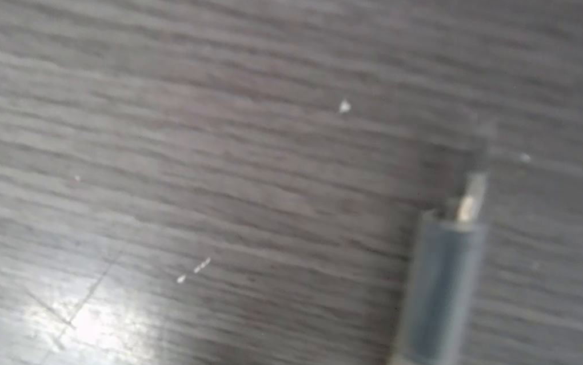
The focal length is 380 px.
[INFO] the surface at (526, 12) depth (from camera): 0.08 meters
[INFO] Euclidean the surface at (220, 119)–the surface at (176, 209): 0.02 meters
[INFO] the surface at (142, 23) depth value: 0.07 meters
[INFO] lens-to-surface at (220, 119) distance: 0.07 meters
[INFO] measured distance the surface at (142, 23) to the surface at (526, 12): 0.06 meters
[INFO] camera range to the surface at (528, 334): 0.09 meters
